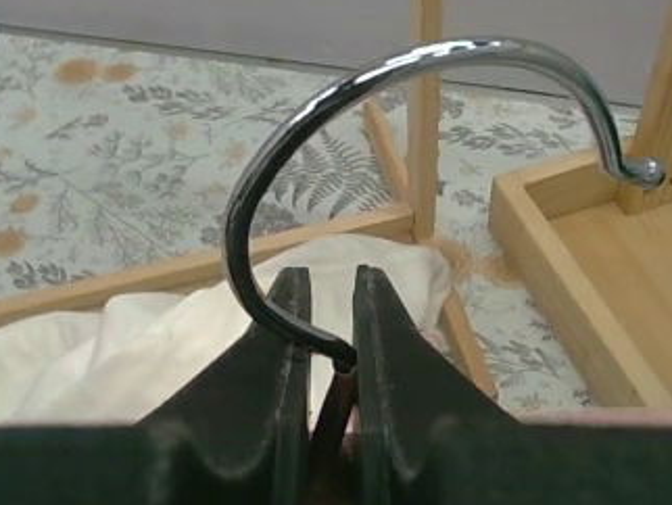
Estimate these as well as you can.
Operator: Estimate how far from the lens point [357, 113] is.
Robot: 672 millimetres
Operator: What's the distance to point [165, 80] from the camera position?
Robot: 716 millimetres
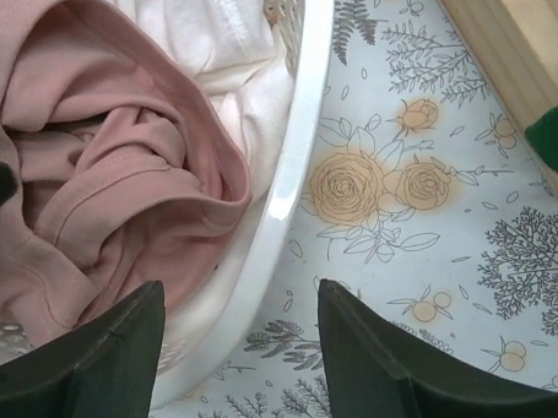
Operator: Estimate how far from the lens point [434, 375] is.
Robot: 78 millimetres
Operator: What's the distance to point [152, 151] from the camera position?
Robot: 207 millimetres
